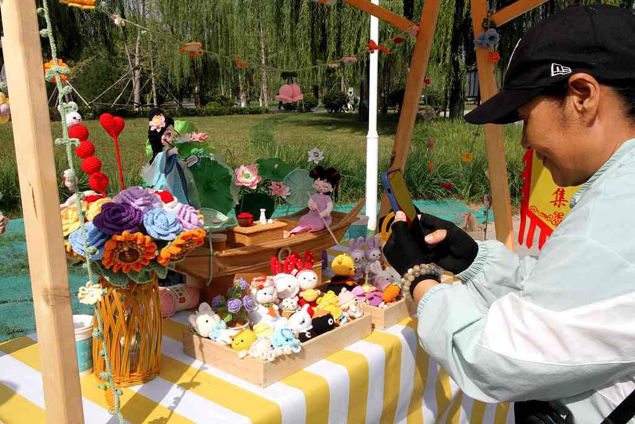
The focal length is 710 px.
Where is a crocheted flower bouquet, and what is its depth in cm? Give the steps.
Location: (132, 234)
Edge pixels: (64, 237), (204, 231)
Span in the image = √((204 − 64)² + (237 − 231)²) = 140 px
True span ≈ 24.7 cm
Depth = focal length × true span / span in the image = 710 × 24.7 / 140 = 125.3 cm
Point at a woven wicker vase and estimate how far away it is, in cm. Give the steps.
Location: (129, 334)
Edge pixels: (111, 406), (133, 282)
Span in the image = √((133 − 111)² + (406 − 282)²) = 126 px
True span ≈ 23.3 cm
Depth = focal length × true span / span in the image = 710 × 23.3 / 126 = 131.3 cm
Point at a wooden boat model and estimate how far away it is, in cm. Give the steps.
Location: (265, 248)
Edge pixels: (179, 271), (355, 219)
Span in the image = √((355 − 179)² + (271 − 219)²) = 184 px
True span ≈ 42.5 cm
Depth = focal length × true span / span in the image = 710 × 42.5 / 184 = 164.0 cm
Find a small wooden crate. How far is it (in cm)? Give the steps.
Location: (279, 364)
Edge pixels: (185, 353), (369, 334)
Span in the image = √((369 − 185)² + (353 − 334)²) = 185 px
True span ≈ 36.2 cm
Depth = focal length × true span / span in the image = 710 × 36.2 / 185 = 138.9 cm
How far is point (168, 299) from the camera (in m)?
1.59
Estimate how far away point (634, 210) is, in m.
0.96
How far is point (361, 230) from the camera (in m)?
2.14
